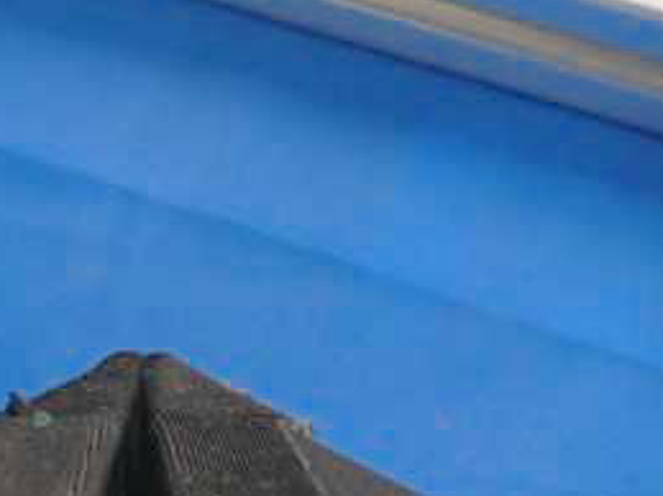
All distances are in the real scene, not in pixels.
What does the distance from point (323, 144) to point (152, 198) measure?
37mm

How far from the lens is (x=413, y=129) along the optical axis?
325mm

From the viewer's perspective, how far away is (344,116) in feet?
1.064

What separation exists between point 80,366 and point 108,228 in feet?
0.108

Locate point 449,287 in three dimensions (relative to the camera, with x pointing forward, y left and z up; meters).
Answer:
(0.297, -0.021, -0.007)

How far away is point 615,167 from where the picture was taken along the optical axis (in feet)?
1.065

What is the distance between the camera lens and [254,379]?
0.902 feet

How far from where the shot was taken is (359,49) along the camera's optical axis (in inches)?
13.36

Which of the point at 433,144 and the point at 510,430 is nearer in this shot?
the point at 510,430

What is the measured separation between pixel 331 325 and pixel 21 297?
54 mm

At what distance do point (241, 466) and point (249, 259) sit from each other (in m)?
0.186

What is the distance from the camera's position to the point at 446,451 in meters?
0.271

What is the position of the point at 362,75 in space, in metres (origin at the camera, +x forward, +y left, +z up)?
(0.334, -0.006, 0.035)

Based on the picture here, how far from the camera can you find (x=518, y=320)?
0.293m

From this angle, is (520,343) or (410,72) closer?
(520,343)

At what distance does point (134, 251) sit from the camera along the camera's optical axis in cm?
29.1

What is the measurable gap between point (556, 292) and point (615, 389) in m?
0.023

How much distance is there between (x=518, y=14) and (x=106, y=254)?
9.8 centimetres

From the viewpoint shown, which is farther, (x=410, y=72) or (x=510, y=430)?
(x=410, y=72)

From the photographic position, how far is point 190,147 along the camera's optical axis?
0.312m

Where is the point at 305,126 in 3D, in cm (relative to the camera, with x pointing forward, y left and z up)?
(32.1, 0.5, 2.4)
